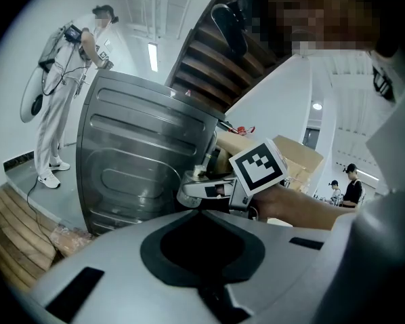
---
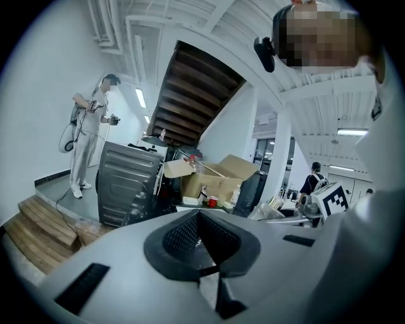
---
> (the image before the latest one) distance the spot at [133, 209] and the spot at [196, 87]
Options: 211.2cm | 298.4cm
211.2cm
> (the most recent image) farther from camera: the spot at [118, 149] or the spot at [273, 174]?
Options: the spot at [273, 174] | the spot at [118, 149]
the spot at [273, 174]
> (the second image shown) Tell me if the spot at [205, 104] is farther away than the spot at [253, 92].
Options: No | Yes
Yes
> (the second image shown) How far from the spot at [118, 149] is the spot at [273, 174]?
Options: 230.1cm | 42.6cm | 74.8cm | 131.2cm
230.1cm
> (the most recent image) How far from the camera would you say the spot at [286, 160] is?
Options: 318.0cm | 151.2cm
151.2cm
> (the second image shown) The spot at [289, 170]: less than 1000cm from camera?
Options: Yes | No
Yes
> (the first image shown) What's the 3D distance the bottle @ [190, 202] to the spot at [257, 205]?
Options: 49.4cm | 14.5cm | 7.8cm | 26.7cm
14.5cm
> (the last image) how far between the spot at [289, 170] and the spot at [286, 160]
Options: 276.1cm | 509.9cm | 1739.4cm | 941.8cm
509.9cm
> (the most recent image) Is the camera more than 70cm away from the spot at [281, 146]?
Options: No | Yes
Yes
